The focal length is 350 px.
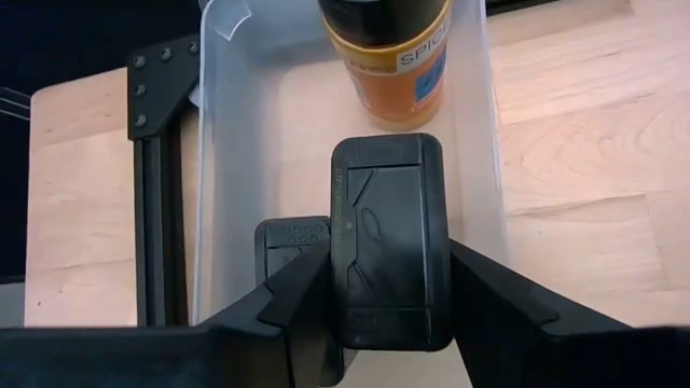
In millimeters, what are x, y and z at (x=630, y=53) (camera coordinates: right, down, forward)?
(146, -75, 179)

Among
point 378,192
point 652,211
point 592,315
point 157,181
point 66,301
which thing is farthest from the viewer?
point 66,301

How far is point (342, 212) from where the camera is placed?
0.291 ft

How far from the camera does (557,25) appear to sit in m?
0.188

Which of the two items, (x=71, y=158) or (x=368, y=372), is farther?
(x=71, y=158)

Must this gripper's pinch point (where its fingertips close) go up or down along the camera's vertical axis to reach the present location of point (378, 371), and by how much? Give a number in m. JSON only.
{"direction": "down", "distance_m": 0.075}

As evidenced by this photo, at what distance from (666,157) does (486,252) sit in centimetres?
9.8

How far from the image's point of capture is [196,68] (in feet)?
0.689

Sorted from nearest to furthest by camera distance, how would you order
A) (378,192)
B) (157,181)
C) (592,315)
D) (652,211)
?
(592,315) → (378,192) → (652,211) → (157,181)

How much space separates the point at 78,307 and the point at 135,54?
174mm

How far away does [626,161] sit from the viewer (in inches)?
6.82

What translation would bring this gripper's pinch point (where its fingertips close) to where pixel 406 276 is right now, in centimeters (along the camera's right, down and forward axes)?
(0.4, 0.0, -2.7)

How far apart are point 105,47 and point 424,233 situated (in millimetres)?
297

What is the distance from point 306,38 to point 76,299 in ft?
0.763

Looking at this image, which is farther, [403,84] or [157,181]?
[157,181]

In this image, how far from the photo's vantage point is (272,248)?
12.1 cm

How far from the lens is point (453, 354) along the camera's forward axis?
0.180 m

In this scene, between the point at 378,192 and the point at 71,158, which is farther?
the point at 71,158

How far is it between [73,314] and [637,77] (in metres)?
0.369

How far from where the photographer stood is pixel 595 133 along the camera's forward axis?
0.584ft

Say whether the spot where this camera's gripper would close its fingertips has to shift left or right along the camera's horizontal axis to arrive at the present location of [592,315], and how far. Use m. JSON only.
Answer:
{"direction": "right", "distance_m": 0.033}

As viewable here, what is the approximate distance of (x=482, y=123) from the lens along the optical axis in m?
0.191

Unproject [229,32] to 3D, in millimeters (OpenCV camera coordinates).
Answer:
(-61, -84, 178)

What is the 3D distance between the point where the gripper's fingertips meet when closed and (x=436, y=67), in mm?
83

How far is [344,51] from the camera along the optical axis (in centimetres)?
13.0

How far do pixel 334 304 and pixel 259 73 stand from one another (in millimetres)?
173

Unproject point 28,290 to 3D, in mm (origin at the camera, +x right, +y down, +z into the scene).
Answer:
(-230, 67, 250)
